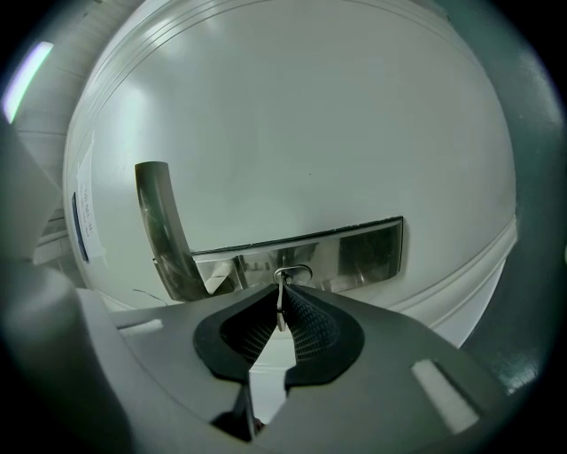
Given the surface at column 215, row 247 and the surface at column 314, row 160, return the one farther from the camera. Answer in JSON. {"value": "surface at column 215, row 247"}
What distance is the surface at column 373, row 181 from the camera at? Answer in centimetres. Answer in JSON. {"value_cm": 11.2}
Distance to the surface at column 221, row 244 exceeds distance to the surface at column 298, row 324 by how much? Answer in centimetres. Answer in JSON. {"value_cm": 4.9}
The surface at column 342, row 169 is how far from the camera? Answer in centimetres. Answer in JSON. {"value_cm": 11.2}
